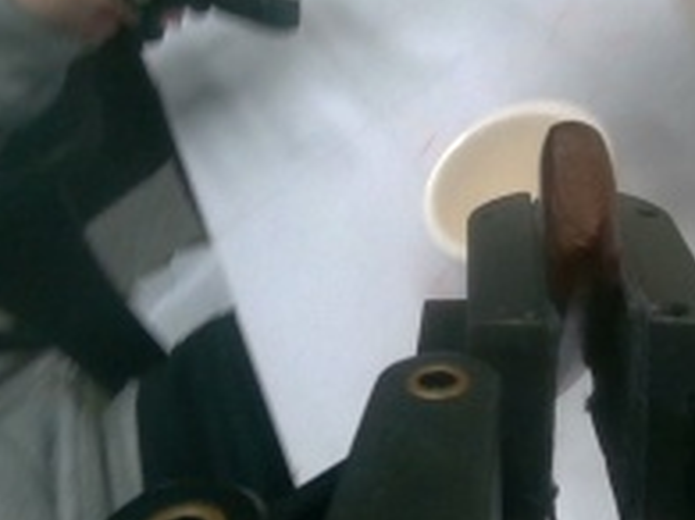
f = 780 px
**Question:** Between the spot at pixel (365,87) and the spot at pixel (614,322), which is at greater depth?
**Answer:** The spot at pixel (365,87)

**Question:** Between the spot at pixel (219,126) and the spot at pixel (283,382), which is at greater depth?
**Answer:** The spot at pixel (219,126)

**Question:** Between the spot at pixel (404,83) and the spot at pixel (201,318), which is at greater depth?
**Answer:** The spot at pixel (201,318)

